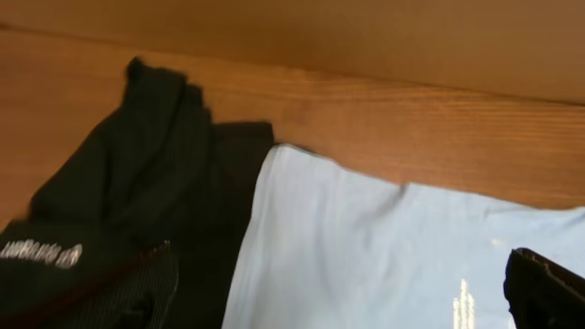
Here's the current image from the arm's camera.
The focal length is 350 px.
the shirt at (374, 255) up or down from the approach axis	Down.
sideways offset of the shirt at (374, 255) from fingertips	Right by 3.6 centimetres.
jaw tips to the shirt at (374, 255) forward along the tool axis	22.0 centimetres.
